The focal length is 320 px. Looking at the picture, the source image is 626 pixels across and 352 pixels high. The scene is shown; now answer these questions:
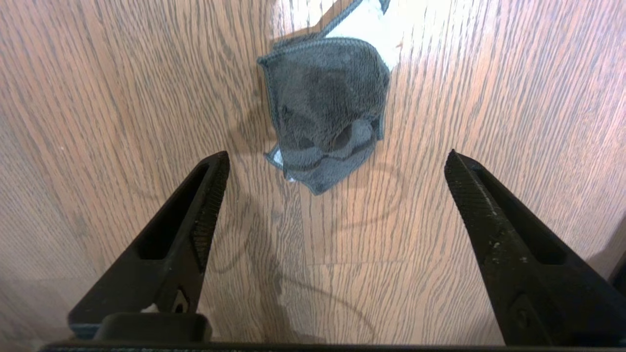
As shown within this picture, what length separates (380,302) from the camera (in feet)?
1.332

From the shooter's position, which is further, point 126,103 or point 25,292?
point 25,292

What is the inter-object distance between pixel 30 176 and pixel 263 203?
22.8cm

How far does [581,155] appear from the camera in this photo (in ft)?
0.964

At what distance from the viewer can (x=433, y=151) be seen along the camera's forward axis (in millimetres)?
296

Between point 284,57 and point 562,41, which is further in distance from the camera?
point 562,41

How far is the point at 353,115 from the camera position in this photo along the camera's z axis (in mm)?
220

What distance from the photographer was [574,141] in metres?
0.287

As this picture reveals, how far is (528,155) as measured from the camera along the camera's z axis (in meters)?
0.294

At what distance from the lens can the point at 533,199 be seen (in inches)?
12.56

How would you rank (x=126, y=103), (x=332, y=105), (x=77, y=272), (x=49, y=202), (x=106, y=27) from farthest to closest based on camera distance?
(x=77, y=272) → (x=49, y=202) → (x=126, y=103) → (x=106, y=27) → (x=332, y=105)

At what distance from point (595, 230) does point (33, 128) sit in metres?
0.572

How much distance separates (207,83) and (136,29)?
6.4 centimetres

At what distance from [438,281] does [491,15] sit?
0.291 metres

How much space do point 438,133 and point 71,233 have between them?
0.396 metres

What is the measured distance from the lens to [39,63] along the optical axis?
0.257 metres

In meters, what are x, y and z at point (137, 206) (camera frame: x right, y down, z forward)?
(-0.182, 0.037, 0.327)

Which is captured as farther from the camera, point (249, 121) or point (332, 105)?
point (249, 121)

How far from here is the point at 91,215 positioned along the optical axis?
1.087 feet

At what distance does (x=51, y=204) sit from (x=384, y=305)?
1.311 ft

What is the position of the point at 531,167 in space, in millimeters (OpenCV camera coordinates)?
(211, -4, 300)

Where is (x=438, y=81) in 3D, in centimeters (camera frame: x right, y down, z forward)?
(10.7, -7.6, 26.8)

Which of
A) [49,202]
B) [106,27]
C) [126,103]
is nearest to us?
[106,27]
